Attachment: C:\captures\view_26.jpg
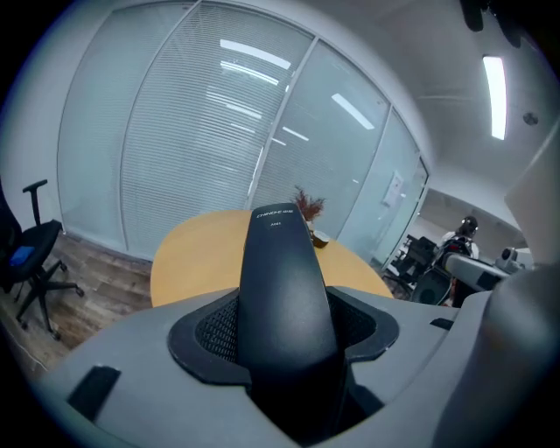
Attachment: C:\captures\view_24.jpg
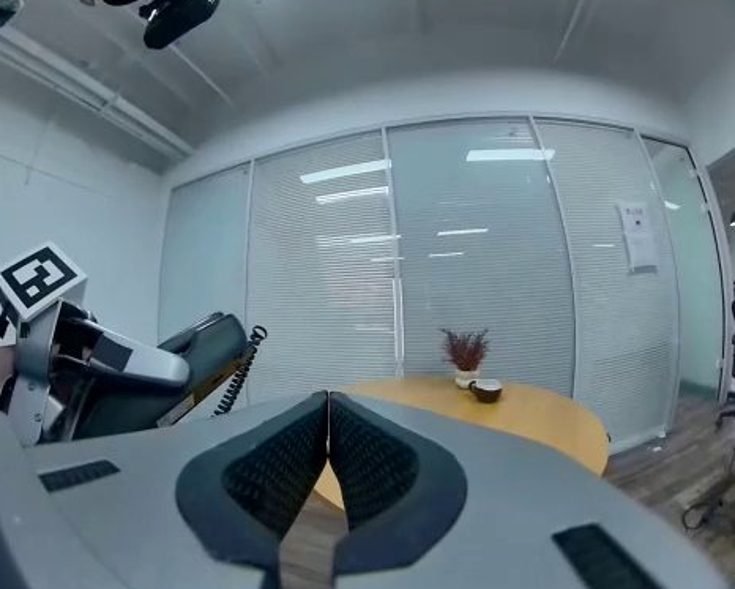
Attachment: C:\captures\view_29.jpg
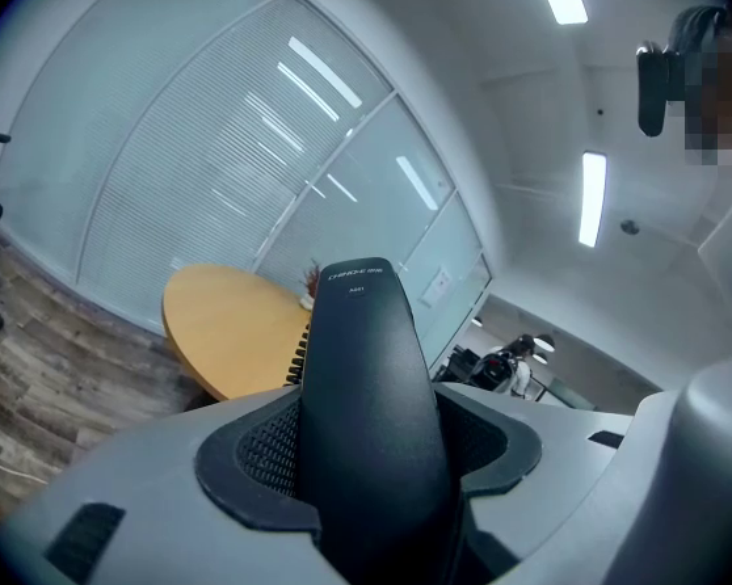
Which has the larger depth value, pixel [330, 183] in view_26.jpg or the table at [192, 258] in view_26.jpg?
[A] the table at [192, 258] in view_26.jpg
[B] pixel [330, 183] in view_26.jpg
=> [B]
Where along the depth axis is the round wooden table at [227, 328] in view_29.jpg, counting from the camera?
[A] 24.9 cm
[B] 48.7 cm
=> [B]
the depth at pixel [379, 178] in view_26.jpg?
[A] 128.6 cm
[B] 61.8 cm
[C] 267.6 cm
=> [A]
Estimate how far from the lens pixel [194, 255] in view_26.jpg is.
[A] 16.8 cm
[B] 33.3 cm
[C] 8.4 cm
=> [B]
